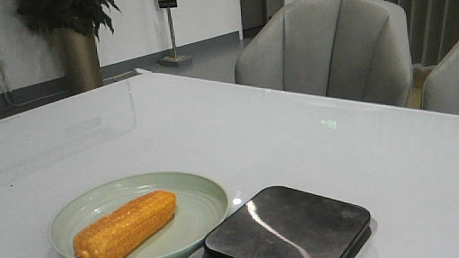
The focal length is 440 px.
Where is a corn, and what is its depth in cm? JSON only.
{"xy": [106, 240], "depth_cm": 44.5}
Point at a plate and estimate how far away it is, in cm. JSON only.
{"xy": [202, 206], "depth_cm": 55.6}
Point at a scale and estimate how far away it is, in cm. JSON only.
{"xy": [290, 237], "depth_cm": 44.0}
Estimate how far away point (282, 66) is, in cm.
128.4
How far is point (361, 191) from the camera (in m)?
0.603
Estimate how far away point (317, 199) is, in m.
0.505
